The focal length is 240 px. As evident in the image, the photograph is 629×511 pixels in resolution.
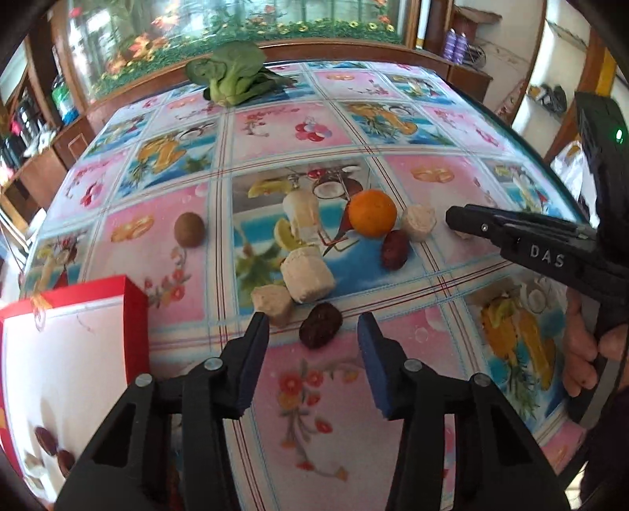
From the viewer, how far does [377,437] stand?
0.099m

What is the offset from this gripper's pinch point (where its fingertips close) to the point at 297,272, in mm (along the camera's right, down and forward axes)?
(-8, -28, -3)

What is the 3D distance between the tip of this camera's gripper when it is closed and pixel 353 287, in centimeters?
3.5

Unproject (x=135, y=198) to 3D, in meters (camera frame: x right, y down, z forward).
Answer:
(-0.178, -0.062, 0.191)

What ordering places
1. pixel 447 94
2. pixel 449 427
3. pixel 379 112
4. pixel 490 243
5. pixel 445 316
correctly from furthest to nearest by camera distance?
pixel 447 94 > pixel 379 112 > pixel 490 243 > pixel 445 316 > pixel 449 427

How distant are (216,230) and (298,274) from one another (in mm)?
81

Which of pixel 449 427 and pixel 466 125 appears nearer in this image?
pixel 449 427

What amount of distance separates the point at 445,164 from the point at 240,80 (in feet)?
0.949

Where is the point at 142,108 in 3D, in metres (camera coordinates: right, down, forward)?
(-0.351, -0.313, 0.336)

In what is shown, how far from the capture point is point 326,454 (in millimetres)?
95

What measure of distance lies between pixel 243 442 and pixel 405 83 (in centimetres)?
55.9

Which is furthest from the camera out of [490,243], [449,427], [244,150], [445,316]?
[244,150]

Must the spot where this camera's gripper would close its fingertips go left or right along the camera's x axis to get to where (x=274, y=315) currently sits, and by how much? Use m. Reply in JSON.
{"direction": "left", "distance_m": 0.020}

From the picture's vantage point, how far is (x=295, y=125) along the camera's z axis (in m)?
0.247

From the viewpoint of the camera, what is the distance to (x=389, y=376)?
70 mm

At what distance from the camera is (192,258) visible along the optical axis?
15.6 cm

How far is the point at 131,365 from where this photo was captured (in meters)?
0.094

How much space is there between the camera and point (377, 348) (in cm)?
8.5

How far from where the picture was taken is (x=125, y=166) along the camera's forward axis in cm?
22.4

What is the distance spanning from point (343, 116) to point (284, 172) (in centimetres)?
13.5

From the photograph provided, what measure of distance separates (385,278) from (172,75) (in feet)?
4.036

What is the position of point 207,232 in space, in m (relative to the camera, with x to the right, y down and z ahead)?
(-0.078, -0.020, 0.168)

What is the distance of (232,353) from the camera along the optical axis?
0.274 feet

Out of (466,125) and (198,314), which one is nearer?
(198,314)

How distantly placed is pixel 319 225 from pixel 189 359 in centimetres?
12.3

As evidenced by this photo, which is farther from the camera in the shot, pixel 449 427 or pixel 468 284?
pixel 468 284

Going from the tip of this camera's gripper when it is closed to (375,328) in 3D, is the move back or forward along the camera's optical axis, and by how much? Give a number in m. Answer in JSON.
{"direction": "back", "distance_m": 0.033}
